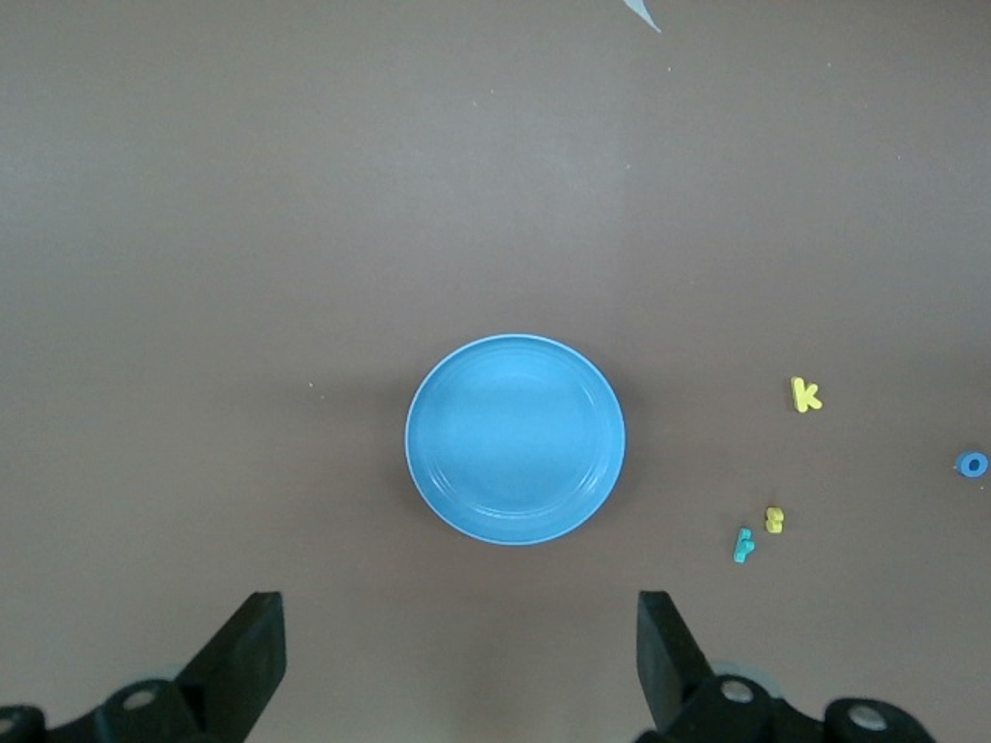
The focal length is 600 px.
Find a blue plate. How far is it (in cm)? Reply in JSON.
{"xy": [514, 424], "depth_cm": 55.6}
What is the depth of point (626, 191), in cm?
52.0
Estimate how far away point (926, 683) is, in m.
0.612
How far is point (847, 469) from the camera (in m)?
0.568
